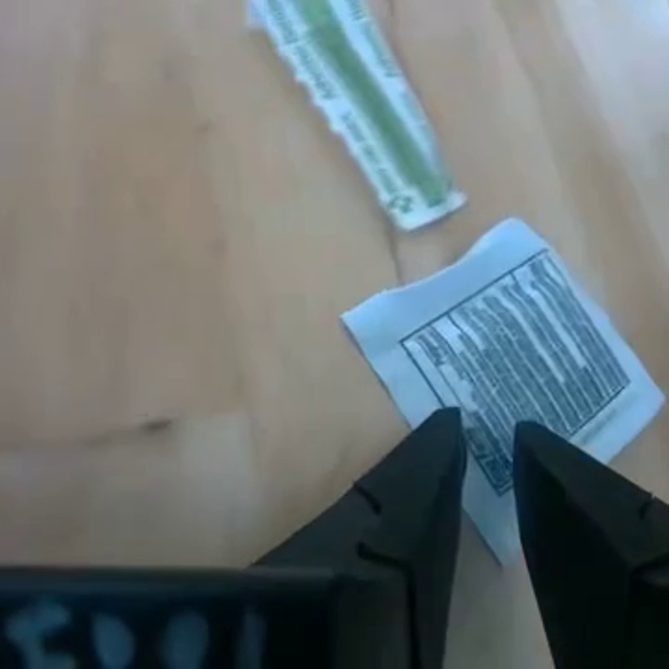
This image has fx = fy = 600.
Q1. How far do the arm's fingertips sit from the white printed paper packet at (487,341)?
A1. 2.1 cm.

